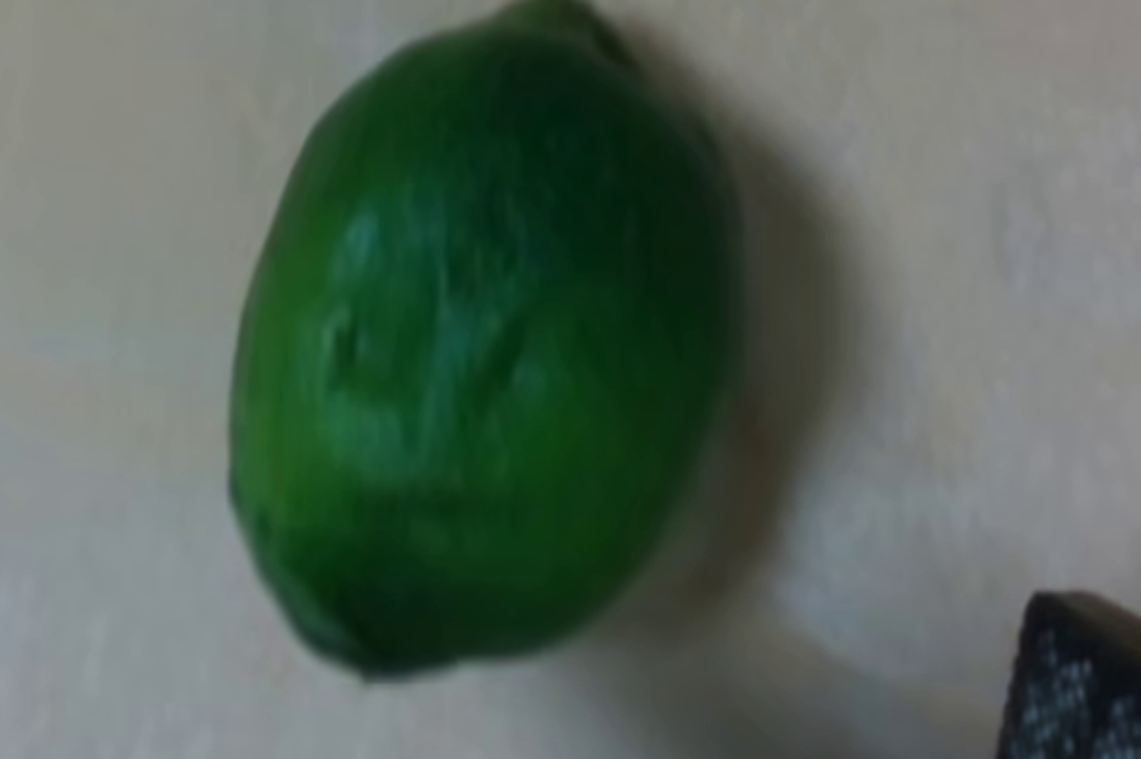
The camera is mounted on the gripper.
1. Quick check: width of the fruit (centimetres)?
5.8
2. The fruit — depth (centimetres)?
15.9
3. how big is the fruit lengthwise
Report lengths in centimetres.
9.1
